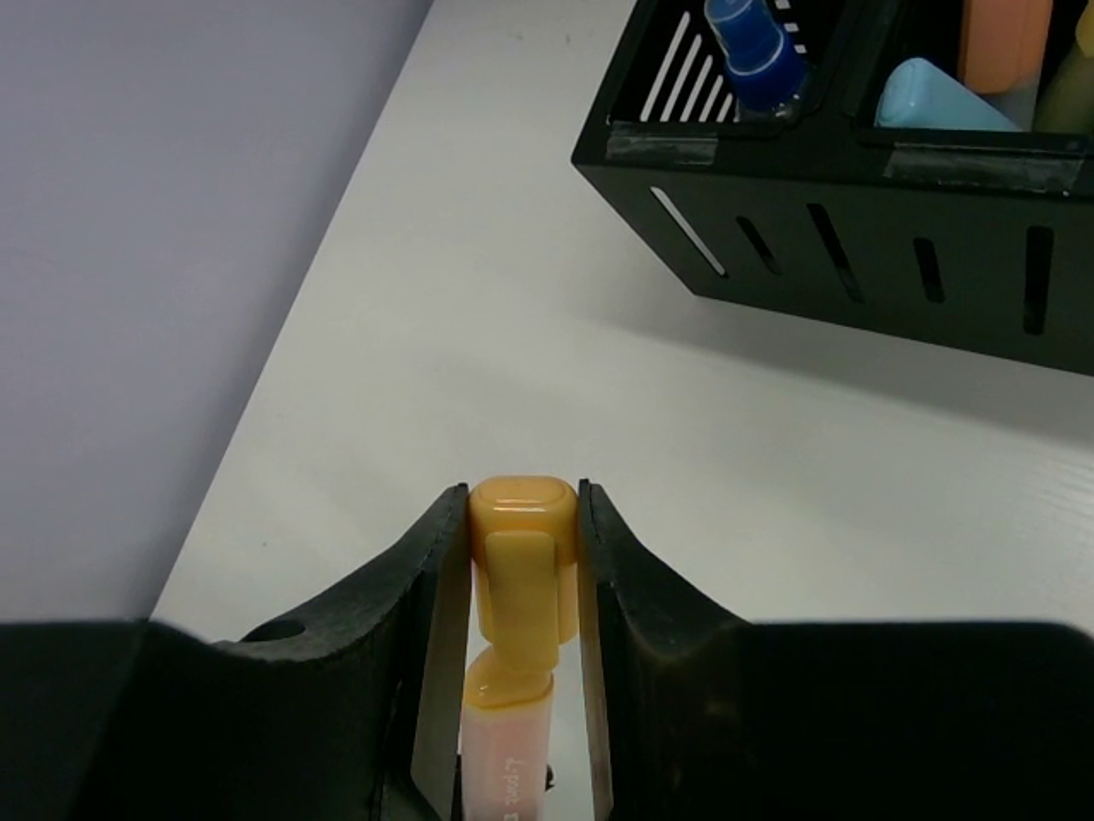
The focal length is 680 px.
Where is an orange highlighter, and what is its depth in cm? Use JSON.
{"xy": [1004, 33], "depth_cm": 20.0}
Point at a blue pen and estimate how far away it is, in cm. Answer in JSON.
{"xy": [770, 72], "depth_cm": 22.1}
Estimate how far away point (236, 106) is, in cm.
51.2
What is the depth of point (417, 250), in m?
0.499
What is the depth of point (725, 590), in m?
0.307
